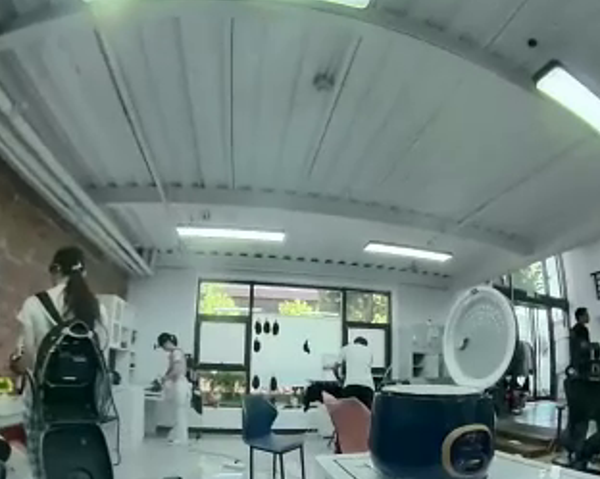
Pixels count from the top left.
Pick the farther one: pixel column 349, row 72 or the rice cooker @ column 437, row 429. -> Pixel column 349, row 72
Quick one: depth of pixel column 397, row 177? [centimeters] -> 286.7 cm
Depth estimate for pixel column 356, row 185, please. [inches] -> 118.6 in
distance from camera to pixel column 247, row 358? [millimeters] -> 3965 mm
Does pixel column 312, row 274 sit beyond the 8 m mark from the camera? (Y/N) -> N
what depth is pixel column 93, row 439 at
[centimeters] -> 88.2 cm
